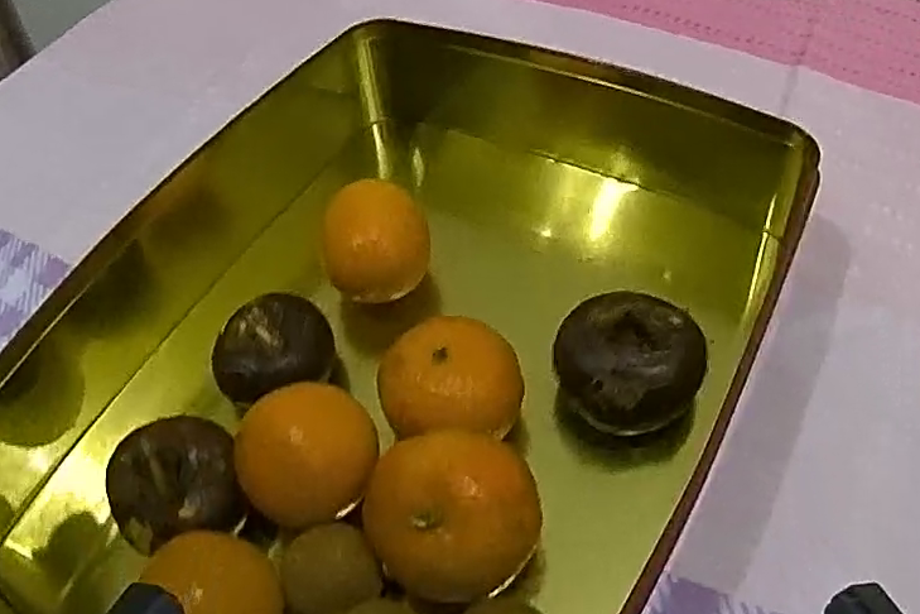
Where the dark brown fruit at pixel (625, 351) is the reference, is the orange at pixel (449, 505) right or left of it in the photo? Answer: left
I'm curious, is the dark brown fruit at pixel (625, 351) wider than 3cm? Write 1 for yes and 0 for no. Answer: 1
To land on the dark brown fruit at pixel (625, 351), should the orange at pixel (449, 505) move up or down on screen? Answer: up
Does the orange at pixel (449, 505) measure narrower than 1.9cm? Write 1 for yes and 0 for no. Answer: 0
Looking through the camera, how would the orange at pixel (449, 505) have to move, left/right, up/down and forward/back, to end up at the gold tin at pixel (562, 181)? Measure in centimetres. Answer: right 3.3cm, up 9.7cm, forward 10.8cm
